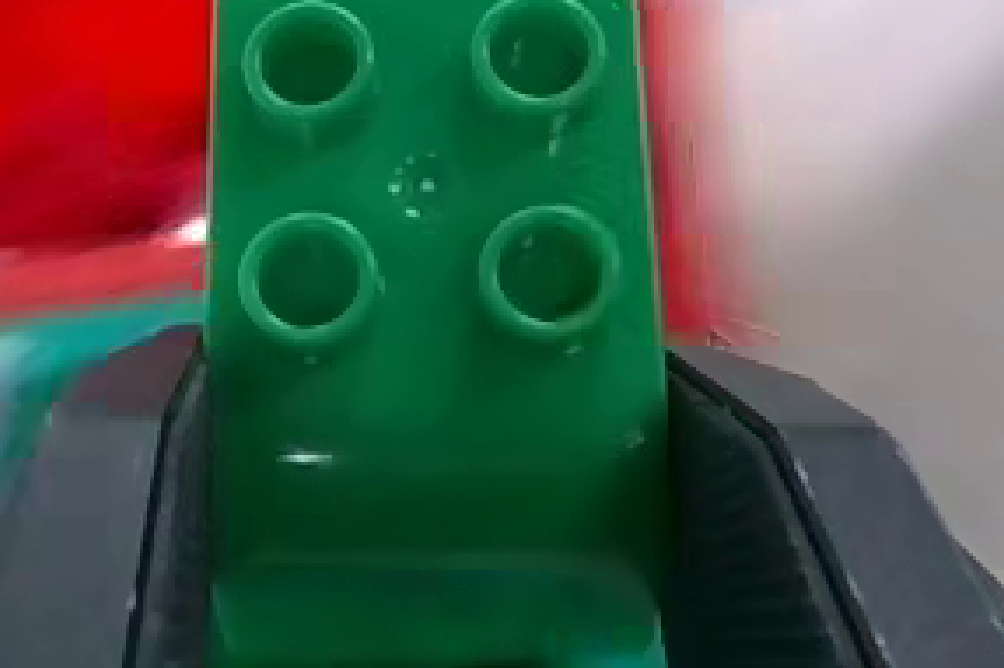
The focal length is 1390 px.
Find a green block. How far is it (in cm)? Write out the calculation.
Pixel: (439, 375)
Opposite edges: (212, 290), (653, 272)
Size in pixels = √((653 - 212)² + (290 - 272)²) = 441 px
Real size ≈ 2.9 cm
Distance from the camera = focal length × real size / size in pixels = 1390 × 2.9 / 441 = 9.1 cm
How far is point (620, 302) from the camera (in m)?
0.088
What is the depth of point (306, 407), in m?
0.089
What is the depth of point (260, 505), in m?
0.089
